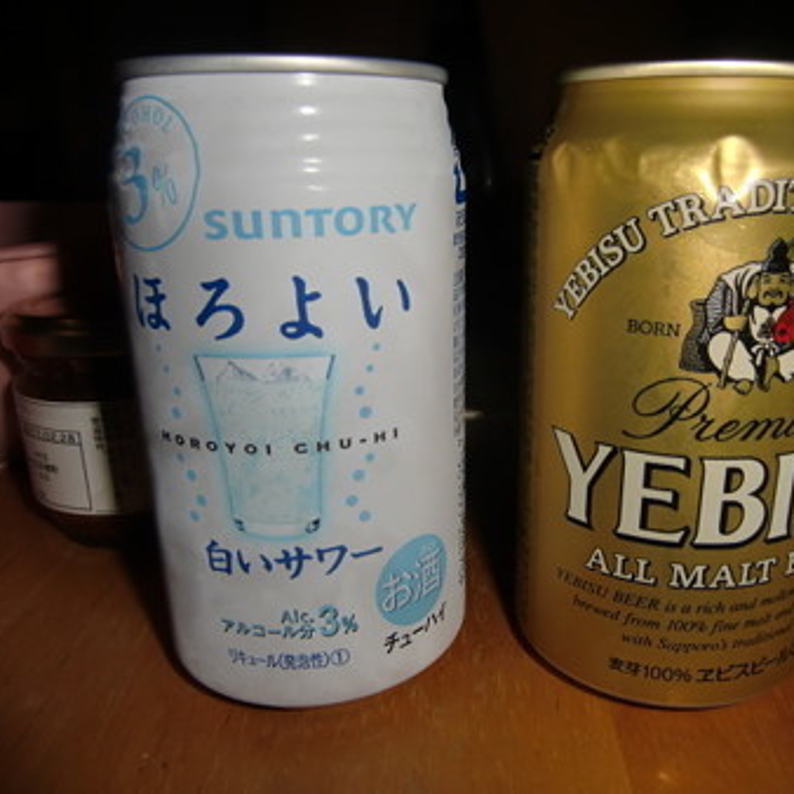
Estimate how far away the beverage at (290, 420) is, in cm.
15.6
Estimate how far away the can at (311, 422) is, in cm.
15.6
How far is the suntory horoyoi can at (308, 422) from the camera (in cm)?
15.6
